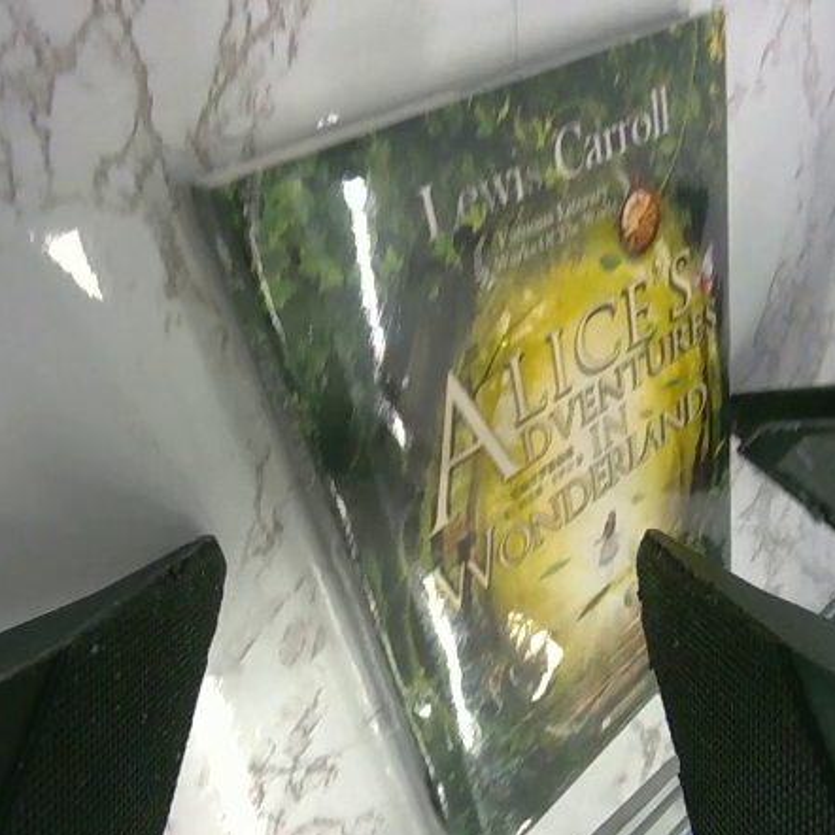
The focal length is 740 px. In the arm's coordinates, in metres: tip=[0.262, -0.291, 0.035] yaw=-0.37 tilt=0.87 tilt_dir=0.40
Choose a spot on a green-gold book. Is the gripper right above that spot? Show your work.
Green-gold book: pixel (477, 288)
Spot straight below the gripper: (380, 527)
Offset right in the image ≈ 0.025 m
Offset up in the image ≈ 0.049 m
Image right, in the arm's axes = (cos(yaw), sin(yaw)) = (cos(-0.37), sin(-0.37)) = (0.932, -0.362)
Image up, in the arm's axes = (-sin(yaw), cos(yaw)) = (0.362, 0.932)
Move = offset right · image right + offset up · image up = 0.025 · (0.932, -0.362) + 0.049 · (0.362, 0.932) = (0.041, 0.037) m
New position = tip + move = (0.262, -0.291) + (0.041, 0.037) = (0.303, -0.254) m
Length of the move = √(0.041² + 0.037²) = 0.055 m
Lined up (within 0.02 m)? 0.055 ≥ 0.02, so no
